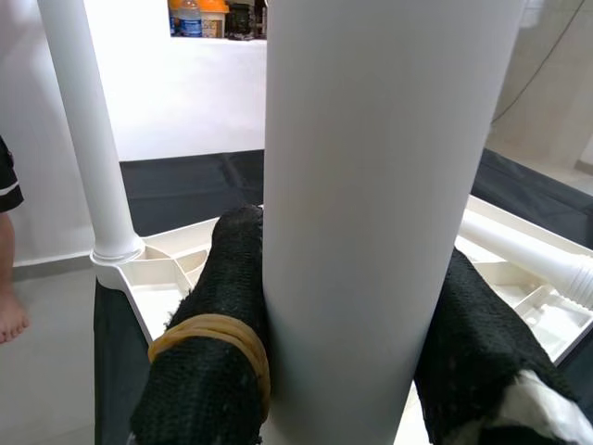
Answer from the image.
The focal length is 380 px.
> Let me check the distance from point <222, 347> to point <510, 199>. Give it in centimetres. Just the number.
75.2
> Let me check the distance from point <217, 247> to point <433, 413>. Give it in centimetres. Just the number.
4.8
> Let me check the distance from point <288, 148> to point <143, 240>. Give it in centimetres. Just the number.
39.5
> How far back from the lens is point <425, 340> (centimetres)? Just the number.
6.6
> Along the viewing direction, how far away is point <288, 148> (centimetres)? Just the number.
5.5
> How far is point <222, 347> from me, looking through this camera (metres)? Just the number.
0.053
